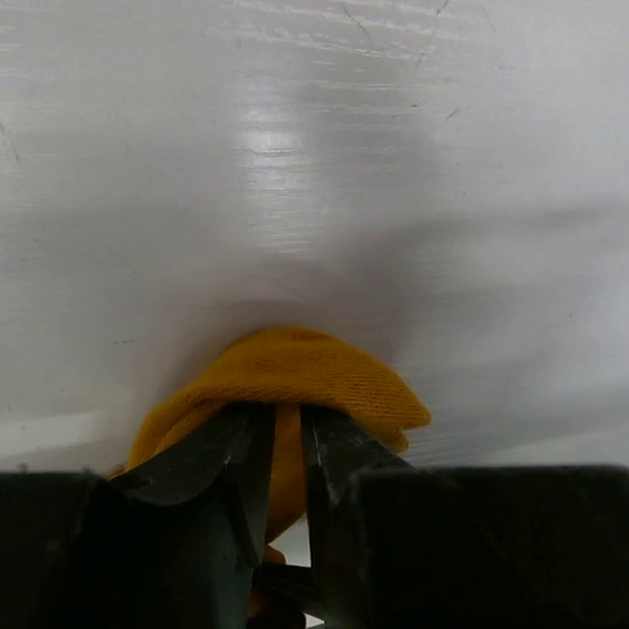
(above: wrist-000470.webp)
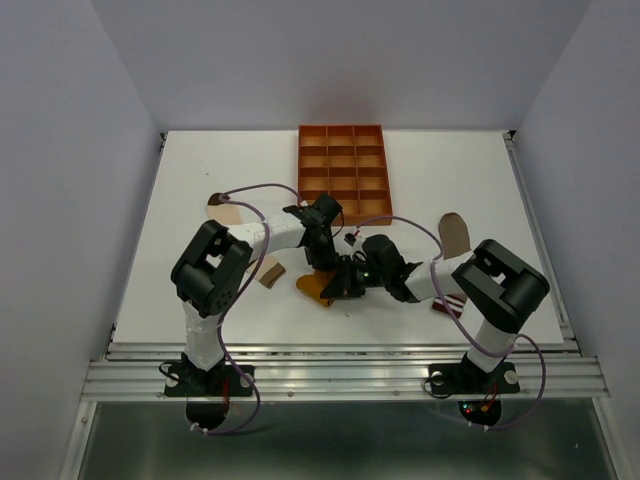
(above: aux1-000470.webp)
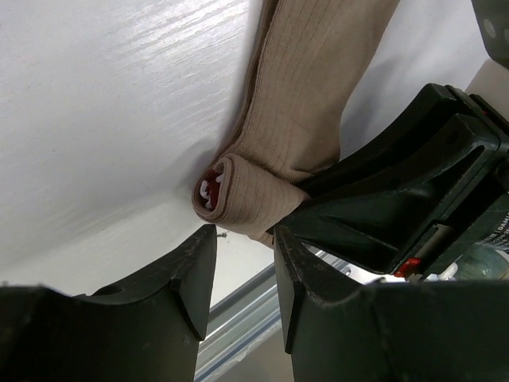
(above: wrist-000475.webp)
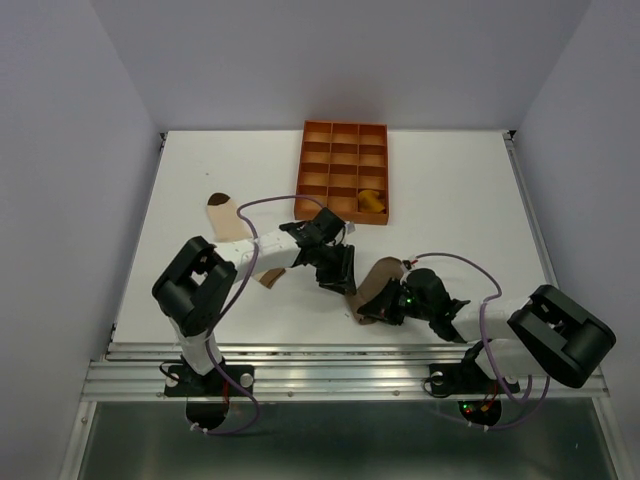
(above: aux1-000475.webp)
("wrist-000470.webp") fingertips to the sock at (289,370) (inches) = 1.0
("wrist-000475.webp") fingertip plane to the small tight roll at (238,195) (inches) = 0.7
